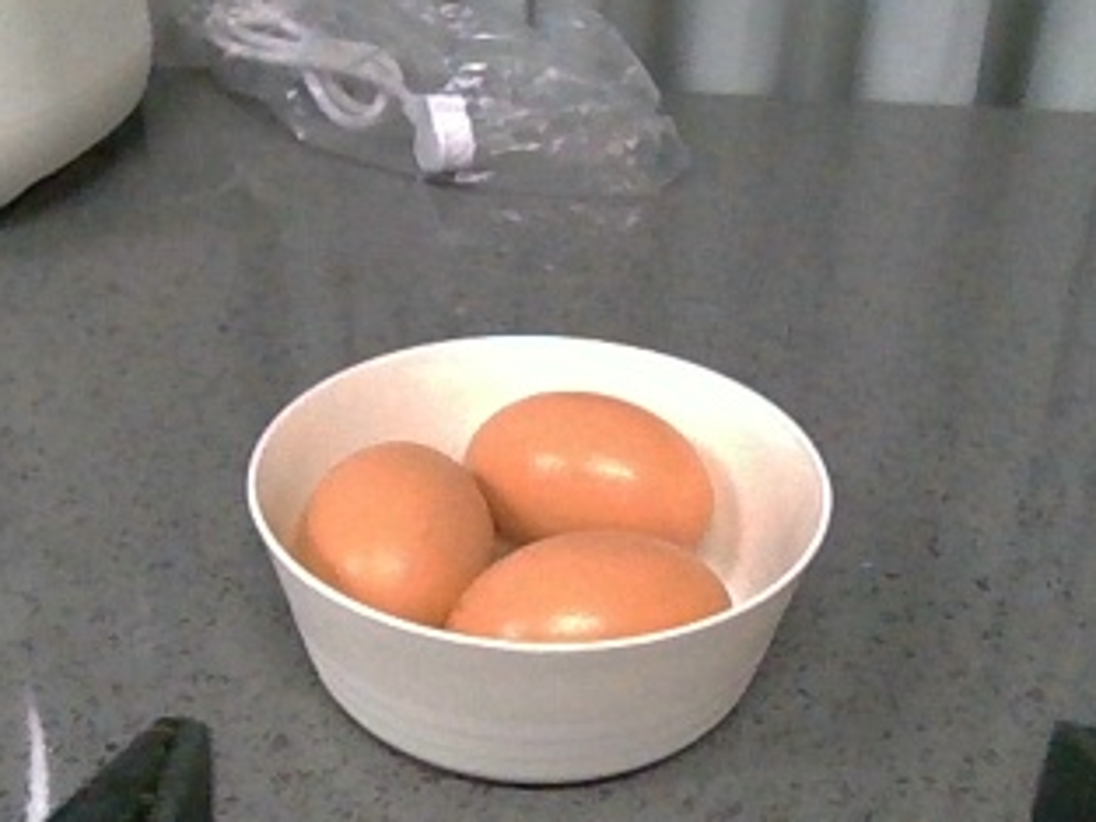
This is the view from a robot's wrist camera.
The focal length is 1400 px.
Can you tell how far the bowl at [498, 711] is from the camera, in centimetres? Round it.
25 centimetres
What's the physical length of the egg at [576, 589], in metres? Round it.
0.05 metres
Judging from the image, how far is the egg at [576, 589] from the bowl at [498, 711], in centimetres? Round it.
3 centimetres
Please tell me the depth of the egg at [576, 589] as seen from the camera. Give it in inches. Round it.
10 inches
